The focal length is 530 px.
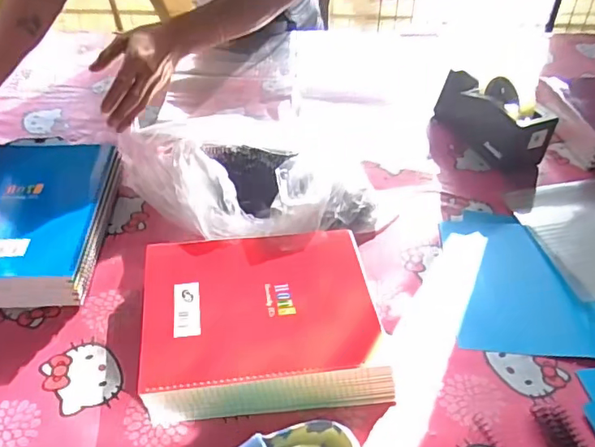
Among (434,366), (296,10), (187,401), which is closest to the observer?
(187,401)

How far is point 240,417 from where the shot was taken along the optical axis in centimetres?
53.4

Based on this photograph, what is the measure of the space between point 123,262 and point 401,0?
151.4 cm

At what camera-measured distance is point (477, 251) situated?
2.359 feet

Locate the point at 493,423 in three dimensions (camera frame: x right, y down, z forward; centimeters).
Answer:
(19.7, 20.1, 54.0)

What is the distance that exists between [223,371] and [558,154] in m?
0.71

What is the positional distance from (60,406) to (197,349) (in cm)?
14.7

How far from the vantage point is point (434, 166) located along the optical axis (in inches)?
34.37

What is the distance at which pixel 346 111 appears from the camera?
1.03 meters

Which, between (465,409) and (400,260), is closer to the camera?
(465,409)

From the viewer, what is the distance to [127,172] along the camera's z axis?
76.8 centimetres

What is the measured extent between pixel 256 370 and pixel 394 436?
15.0 cm

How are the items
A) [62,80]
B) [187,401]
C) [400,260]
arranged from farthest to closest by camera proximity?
[62,80] > [400,260] > [187,401]

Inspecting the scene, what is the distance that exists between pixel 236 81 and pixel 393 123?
320 mm

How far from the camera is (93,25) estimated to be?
1.74 meters

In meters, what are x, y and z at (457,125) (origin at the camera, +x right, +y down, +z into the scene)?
(0.278, -0.170, 0.929)

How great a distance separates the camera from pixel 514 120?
2.698 feet

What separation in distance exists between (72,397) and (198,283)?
0.563 feet

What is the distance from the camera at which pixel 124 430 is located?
520 mm

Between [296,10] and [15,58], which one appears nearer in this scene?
[15,58]

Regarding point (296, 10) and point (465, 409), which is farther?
point (296, 10)

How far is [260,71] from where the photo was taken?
3.594ft

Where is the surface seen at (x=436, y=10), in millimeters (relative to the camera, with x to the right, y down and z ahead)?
(492, -752, 1895)
